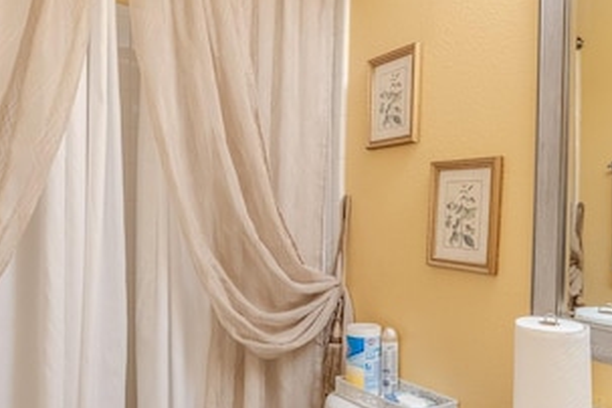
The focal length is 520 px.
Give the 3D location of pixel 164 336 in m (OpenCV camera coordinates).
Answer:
(-0.39, 0.38, 1.55)

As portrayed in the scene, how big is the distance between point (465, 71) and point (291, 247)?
0.72 m

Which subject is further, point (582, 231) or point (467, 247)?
point (467, 247)

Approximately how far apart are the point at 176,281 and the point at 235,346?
0.27 metres

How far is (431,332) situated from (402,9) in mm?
947

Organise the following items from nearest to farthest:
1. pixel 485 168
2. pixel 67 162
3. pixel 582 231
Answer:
pixel 582 231, pixel 485 168, pixel 67 162

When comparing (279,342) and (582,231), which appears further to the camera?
(279,342)

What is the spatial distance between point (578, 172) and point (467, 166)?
305 mm

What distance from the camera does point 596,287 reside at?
98 centimetres

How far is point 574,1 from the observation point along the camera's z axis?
3.44 feet

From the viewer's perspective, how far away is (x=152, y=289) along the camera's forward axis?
156 cm

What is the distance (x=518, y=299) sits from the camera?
114cm

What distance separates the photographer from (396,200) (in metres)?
1.55

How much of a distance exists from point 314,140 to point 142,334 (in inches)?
30.7

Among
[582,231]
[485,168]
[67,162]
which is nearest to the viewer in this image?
[582,231]

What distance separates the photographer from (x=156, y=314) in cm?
155

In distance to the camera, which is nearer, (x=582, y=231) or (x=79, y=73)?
(x=582, y=231)

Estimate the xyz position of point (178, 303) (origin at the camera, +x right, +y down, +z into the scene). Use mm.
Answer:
(-357, 294, 1582)

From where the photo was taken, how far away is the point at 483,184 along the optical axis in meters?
1.23

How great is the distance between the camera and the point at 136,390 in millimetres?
1628

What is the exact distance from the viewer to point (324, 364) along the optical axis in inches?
66.9

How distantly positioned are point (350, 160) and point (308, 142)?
0.17 metres

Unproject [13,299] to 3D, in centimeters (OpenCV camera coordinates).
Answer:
(-74, 25, 145)
